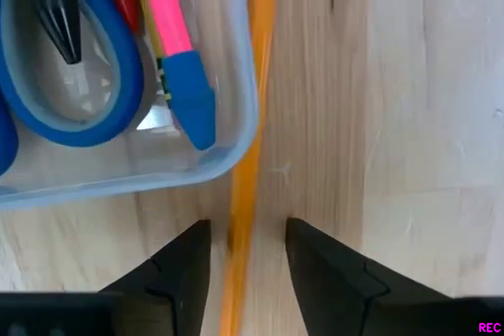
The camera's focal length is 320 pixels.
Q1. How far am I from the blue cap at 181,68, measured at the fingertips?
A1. Close to 0.059m.

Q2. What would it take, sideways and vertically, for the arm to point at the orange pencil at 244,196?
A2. Move 0.003m left and 0.015m up to align with the orange pencil at 244,196.

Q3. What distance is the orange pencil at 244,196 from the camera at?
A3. The camera is 0.103m from the orange pencil at 244,196.

